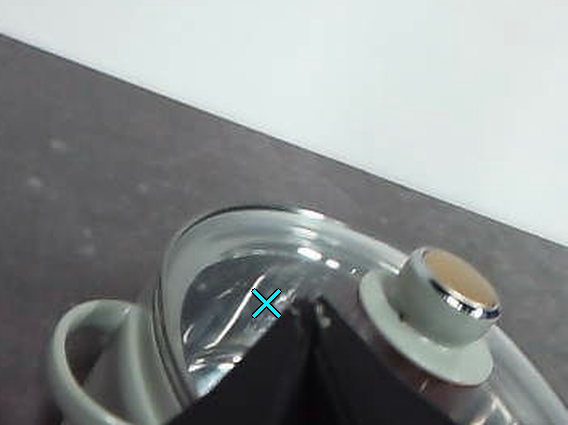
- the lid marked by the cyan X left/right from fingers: 0.024 metres left
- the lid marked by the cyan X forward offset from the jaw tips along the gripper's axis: 0.243 metres
